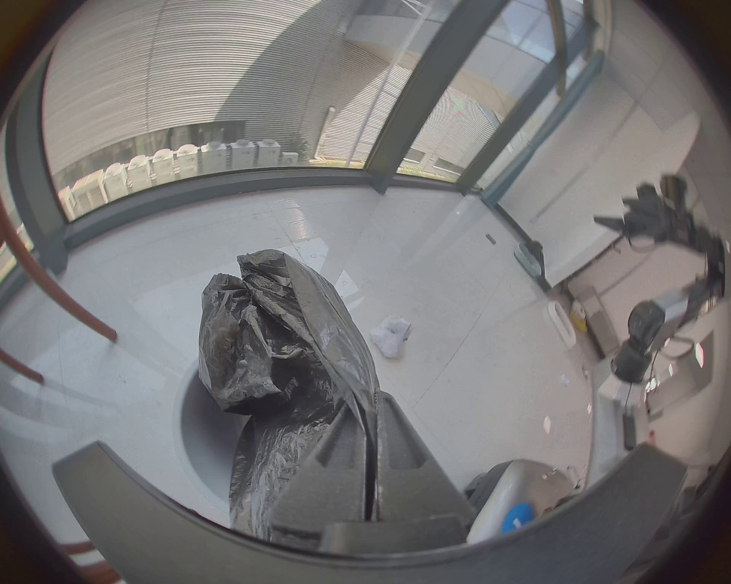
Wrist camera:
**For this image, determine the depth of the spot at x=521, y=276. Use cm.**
137.5 centimetres

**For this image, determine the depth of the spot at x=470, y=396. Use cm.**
57.1 centimetres

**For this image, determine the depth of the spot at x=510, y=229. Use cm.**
214.2 centimetres

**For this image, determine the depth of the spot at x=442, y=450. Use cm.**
43.5 centimetres

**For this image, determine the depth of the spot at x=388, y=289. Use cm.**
67.4 centimetres

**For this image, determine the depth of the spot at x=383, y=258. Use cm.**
74.9 centimetres

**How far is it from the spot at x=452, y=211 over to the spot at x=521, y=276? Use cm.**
78.9 centimetres

